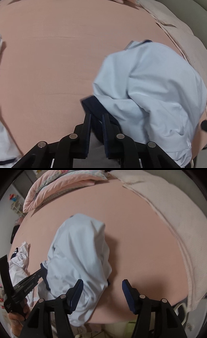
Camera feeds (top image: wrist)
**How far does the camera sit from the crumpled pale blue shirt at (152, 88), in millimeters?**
161

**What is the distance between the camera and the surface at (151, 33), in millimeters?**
379

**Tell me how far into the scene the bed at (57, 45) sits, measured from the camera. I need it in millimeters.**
216

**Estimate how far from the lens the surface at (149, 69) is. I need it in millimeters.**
170

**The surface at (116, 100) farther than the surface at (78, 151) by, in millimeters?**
101

